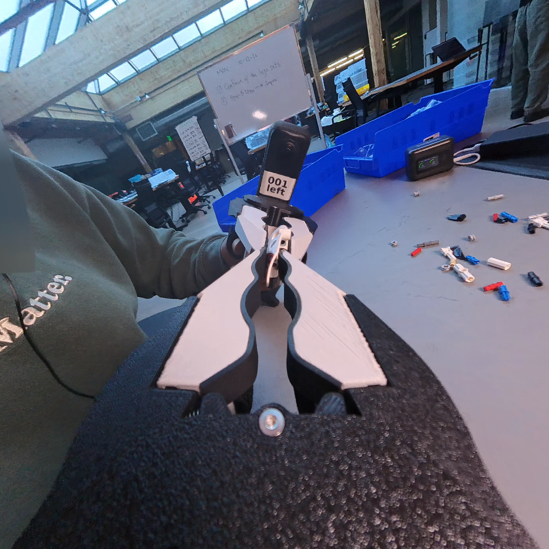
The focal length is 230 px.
The distance between the lens and the spot at (5, 301) is sixteen centimetres.
Of the spot at (25, 66) and the spot at (451, 373), the camera is closer to the spot at (451, 373).
Of the spot at (536, 341) and the spot at (89, 369), the one with the larger depth is the spot at (89, 369).
Along the camera's viewing axis, the spot at (300, 60) is two hundred two centimetres out.
